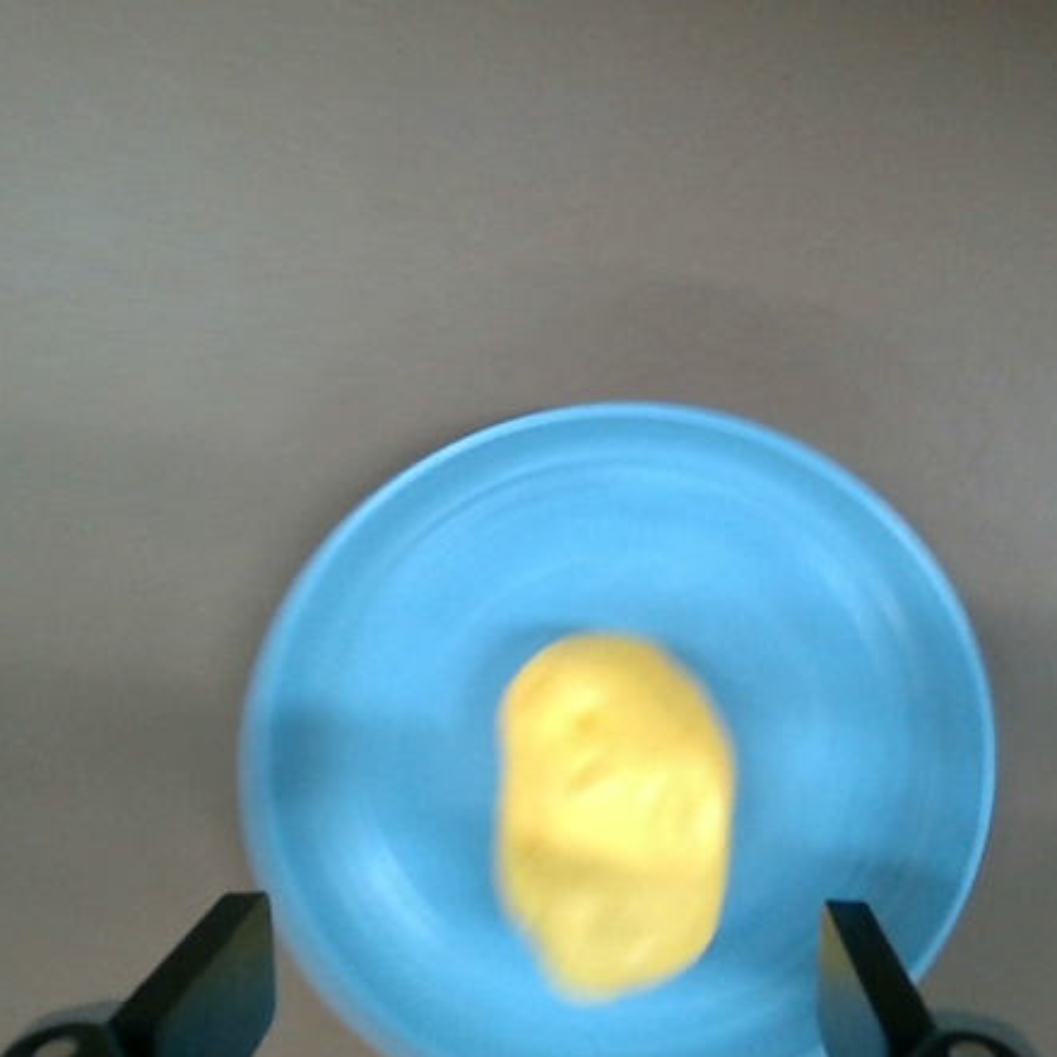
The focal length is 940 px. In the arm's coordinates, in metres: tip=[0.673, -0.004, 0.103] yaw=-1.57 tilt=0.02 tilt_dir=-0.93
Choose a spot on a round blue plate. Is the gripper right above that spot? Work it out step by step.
Round blue plate: at (697, 530)
Going straight down, the gripper lands at: (564, 804)
Error right in the image ≈ 0.037 m
Error up in the image ≈ 0.063 m
Image right, in the arm's axes = (cos(yaw), sin(yaw)) = (cos(-1.57), sin(-1.57)) = (0.001, -1.000)
Image up, in the arm's axes = (-sin(yaw), cos(yaw)) = (1.000, 0.001)
Move = error right × image right + error up × image up = 0.037 × (0.001, -1.000) + 0.063 × (1.000, 0.001) = (0.063, -0.037) m
Target = tip + move = (0.673, -0.004) + (0.063, -0.037) = (0.736, -0.041) m
Distance to move = √(0.063² + (-0.037)²) = 0.073 m
Lined up (within 0.02 m)? 0.073 ≥ 0.02, so no
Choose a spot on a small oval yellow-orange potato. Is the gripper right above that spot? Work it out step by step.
Small oval yellow-orange potato: at (617, 747)
Going straight down, the gripper lands at: (564, 804)
Error right in the image ≈ 0.013 m
Error up in the image ≈ 0.013 m
Image right, in the arm's axes = (cos(yaw), sin(yaw)) = (cos(-1.57), sin(-1.57)) = (0.001, -1.000)
Image up, in the arm's axes = (-sin(yaw), cos(yaw)) = (1.000, 0.001)
Move = error right × image right + error up × image up = 0.013 × (0.001, -1.000) + 0.013 × (1.000, 0.001) = (0.013, -0.013) m
Target = tip + move = (0.673, -0.004) + (0.013, -0.013) = (0.686, -0.017) m
Distance to move = √(0.013² + (-0.013)²) = 0.018 m
Lined up (within 0.02 m)? 0.018 < 0.02, so yes
